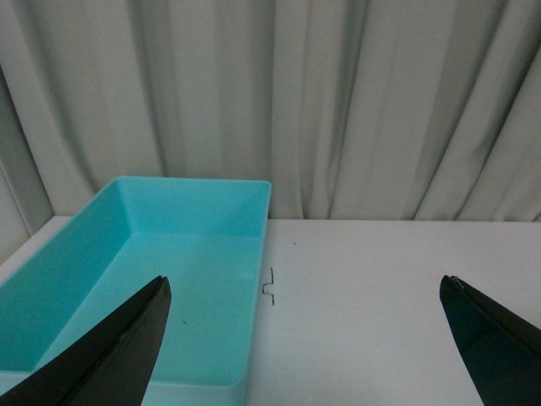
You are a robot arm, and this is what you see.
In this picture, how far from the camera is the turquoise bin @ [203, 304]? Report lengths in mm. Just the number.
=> 430
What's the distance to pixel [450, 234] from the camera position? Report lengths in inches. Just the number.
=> 22.7
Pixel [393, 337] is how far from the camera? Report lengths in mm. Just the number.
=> 393
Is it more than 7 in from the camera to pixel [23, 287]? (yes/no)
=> Yes.
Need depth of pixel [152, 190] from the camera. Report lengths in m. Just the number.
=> 0.518
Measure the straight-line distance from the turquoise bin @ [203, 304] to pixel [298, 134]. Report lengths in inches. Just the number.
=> 10.9
